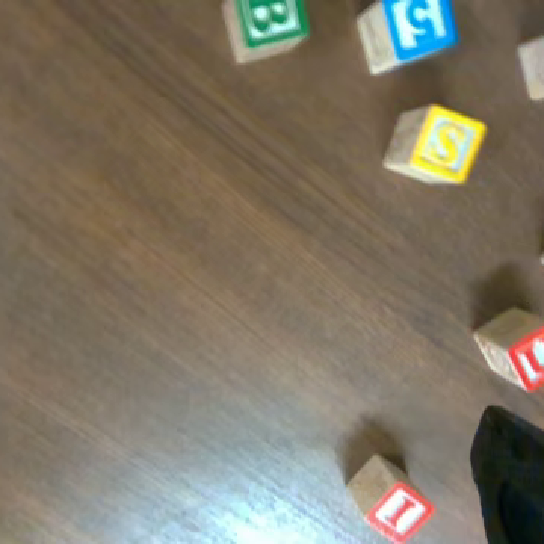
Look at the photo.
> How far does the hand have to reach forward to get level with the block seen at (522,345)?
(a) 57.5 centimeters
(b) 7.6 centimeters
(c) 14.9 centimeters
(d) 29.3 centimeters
c
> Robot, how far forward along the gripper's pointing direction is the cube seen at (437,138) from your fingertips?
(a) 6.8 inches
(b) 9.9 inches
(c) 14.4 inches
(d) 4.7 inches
a
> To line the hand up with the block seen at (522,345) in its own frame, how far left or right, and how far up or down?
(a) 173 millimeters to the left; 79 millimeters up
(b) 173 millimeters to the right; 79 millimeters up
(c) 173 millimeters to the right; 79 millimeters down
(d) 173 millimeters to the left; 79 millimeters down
c
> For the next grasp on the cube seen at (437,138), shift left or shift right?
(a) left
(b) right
b
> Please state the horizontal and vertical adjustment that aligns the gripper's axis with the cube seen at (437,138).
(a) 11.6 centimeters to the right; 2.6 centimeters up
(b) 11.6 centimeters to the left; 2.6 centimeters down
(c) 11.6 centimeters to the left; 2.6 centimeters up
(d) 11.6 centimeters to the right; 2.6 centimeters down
a
